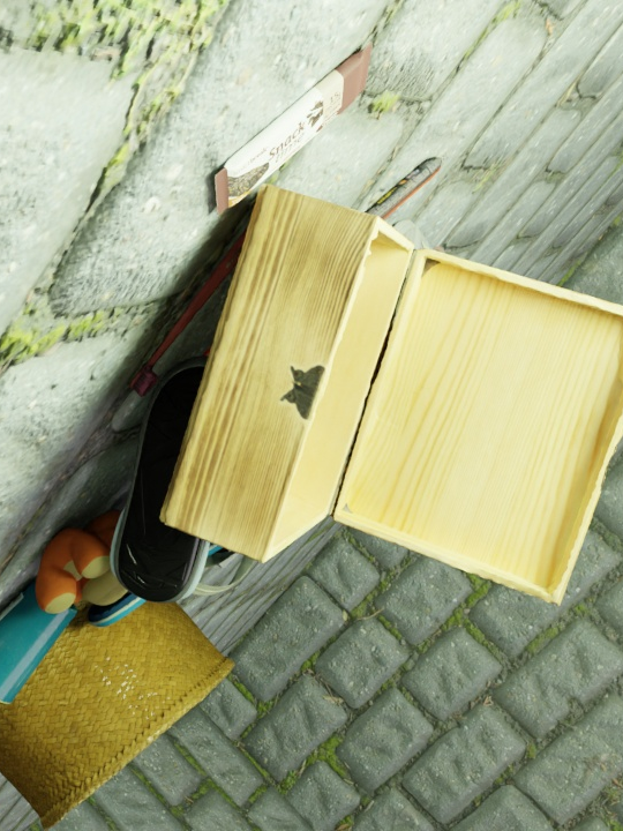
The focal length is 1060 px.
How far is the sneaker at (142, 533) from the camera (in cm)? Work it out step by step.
Opposite edges: (176, 367), (174, 600)
True size across the view ≈ 23.4 cm
Apparent size = √((176 − 174)² + (600 − 367)²) = 233 px
Distance from the camera = focal length × true size / apparent size = 1060 × 23.4 / 233 = 106.5 cm
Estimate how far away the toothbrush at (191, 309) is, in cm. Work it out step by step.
Opposite edges: (245, 234), (135, 393)
True size across the view ≈ 16.3 cm
Apparent size = √((245 − 135)² + (393 − 234)²) = 193 px
Distance from the camera = focal length × true size / apparent size = 1060 × 16.3 / 193 = 89.5 cm
